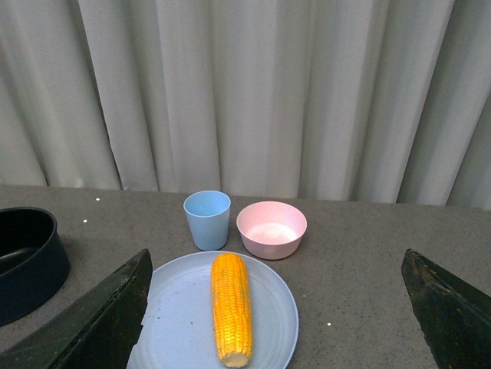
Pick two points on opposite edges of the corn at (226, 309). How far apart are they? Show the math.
Actual size ~ 4.7 cm
Opposite edges: (212, 311), (250, 308)
Apparent size = sqrt((250 - 212)**2 + (311 - 308)**2) = 38 px
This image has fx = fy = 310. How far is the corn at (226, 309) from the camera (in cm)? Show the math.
Depth = focal length * actual size / apparent size = 310 * 4.7 / 38 = 38.3 cm
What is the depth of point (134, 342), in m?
0.088
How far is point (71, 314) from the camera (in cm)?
6.9
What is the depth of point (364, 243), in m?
0.546
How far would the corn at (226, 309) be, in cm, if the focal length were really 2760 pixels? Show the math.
Depth = focal length * actual size / apparent size = 2760 * 4.7 / 38 = 341.4 cm
